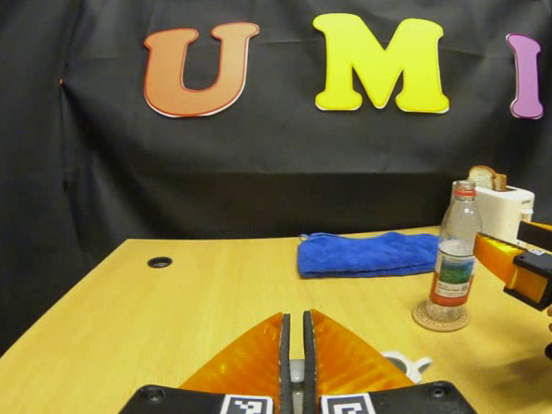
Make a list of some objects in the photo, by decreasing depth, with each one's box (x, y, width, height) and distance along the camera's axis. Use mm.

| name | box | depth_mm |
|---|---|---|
| orange letter | [145, 22, 114, 95] | 637 |
| yellow letter | [313, 13, 135, 100] | 623 |
| purple letter | [506, 34, 38, 85] | 622 |
| bread slice | [467, 165, 30, 24] | 587 |
| blue towel | [297, 232, 140, 46] | 536 |
| glass bottle | [425, 181, 57, 142] | 314 |
| white mug | [381, 351, 52, 32] | 203 |

